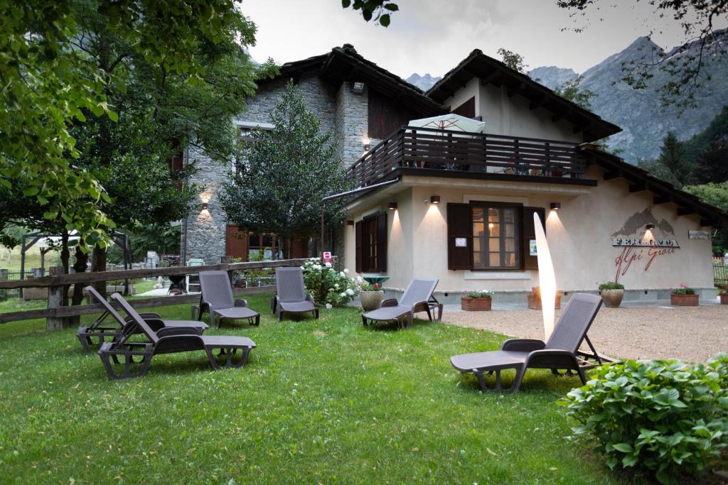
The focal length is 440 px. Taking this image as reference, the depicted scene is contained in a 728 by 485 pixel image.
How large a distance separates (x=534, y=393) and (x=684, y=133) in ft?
246

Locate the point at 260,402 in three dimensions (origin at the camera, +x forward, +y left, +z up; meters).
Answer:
(3.70, 0.87, -1.34)

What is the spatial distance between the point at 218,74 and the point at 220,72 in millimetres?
100

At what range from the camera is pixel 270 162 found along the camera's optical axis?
46.1ft

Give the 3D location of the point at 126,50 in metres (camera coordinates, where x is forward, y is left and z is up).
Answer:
(10.59, 5.69, 4.60)

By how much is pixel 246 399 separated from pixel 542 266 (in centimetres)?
353

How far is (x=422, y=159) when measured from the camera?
35.0ft

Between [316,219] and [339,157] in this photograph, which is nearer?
[316,219]

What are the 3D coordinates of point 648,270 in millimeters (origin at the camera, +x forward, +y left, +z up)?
(13281, -8545, -834)

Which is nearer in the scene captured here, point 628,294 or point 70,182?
point 70,182

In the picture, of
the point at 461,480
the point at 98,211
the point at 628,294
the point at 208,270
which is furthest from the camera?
the point at 628,294

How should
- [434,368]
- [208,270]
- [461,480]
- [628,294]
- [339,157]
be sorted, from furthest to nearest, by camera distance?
[339,157]
[628,294]
[208,270]
[434,368]
[461,480]

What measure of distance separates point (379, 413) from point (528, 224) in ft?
32.6

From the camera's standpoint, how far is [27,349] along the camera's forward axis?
681 cm

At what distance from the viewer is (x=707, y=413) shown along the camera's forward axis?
2.33 metres

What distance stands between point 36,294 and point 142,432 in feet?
55.7

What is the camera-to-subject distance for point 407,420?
3.29 m

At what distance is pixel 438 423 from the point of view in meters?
3.23

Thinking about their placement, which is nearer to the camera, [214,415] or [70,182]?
[70,182]

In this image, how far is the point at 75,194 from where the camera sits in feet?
9.37

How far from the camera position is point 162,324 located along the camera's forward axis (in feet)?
20.2

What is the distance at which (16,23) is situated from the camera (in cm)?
240

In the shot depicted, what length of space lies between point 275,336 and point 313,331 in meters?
0.69
